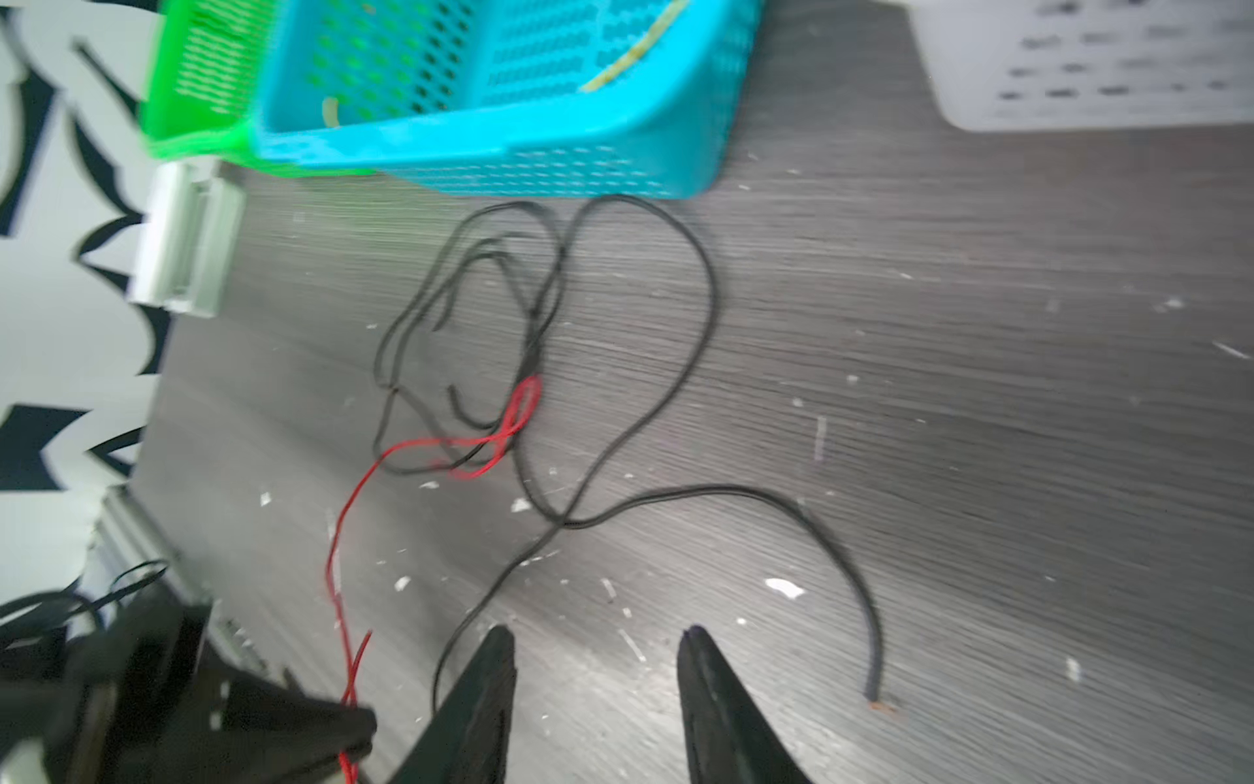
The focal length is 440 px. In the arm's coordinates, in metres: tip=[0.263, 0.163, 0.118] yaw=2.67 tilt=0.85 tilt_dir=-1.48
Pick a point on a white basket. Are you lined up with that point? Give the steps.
White basket: at (1029, 63)
Where the gripper would land if lowered straight down: (738, 578)
Error right in the picture ≈ 0.100 m
Error up in the picture ≈ 0.136 m
Picture right, in the arm's axes = (cos(yaw), sin(yaw)) = (cos(2.67), sin(2.67)) = (-0.891, 0.454)
Picture up, in the arm's axes = (-sin(yaw), cos(yaw)) = (-0.454, -0.891)
Move = error right × picture right + error up × picture up = 0.100 × (-0.891, 0.454) + 0.136 × (-0.454, -0.891) = (-0.151, -0.076) m
New position = tip + move = (0.263, 0.163) + (-0.151, -0.076) = (0.112, 0.087) m
Length of the move = √((-0.151)² + (-0.076)²) = 0.169 m
Lined up (within 0.02 m)? 0.169 ≥ 0.02, so no
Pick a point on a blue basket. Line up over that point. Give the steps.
Blue basket: at (450, 83)
Where the gripper would land if lowered straight down: (738, 578)
Error right in the picture ≈ -0.159 m
Error up in the picture ≈ 0.278 m
Picture right, in the arm's axes = (cos(yaw), sin(yaw)) = (cos(2.67), sin(2.67)) = (-0.891, 0.454)
Picture up, in the arm's axes = (-sin(yaw), cos(yaw)) = (-0.454, -0.891)
Move = error right × picture right + error up × picture up = -0.159 × (-0.891, 0.454) + 0.278 × (-0.454, -0.891) = (0.015, -0.320) m
New position = tip + move = (0.263, 0.163) + (0.015, -0.320) = (0.278, -0.157) m
Length of the move = √(0.015² + (-0.320)²) = 0.320 m
Lined up before moving (within 0.02 m)? 0.320 ≥ 0.02, so no
